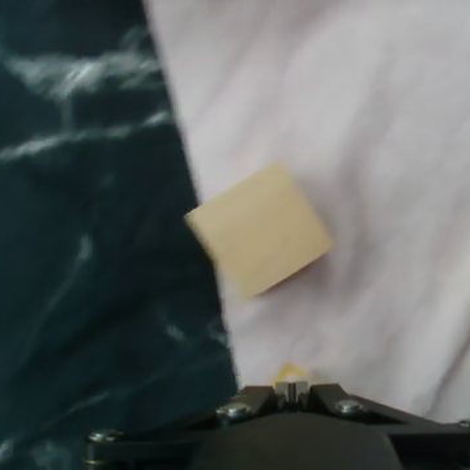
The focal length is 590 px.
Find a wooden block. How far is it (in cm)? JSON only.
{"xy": [256, 226], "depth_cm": 32.2}
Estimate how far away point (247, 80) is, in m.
0.384
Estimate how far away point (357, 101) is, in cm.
38.5
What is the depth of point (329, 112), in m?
0.384
